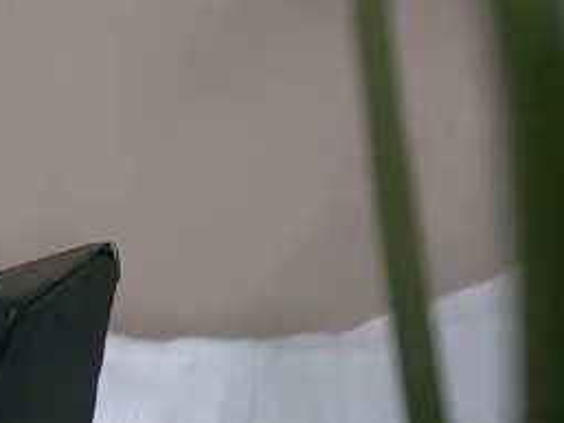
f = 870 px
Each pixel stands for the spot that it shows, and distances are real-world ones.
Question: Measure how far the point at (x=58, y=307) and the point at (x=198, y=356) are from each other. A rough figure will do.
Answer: 131mm

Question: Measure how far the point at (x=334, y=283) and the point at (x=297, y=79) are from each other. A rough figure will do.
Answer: 77mm

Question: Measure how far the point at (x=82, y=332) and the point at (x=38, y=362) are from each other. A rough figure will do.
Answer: 15mm

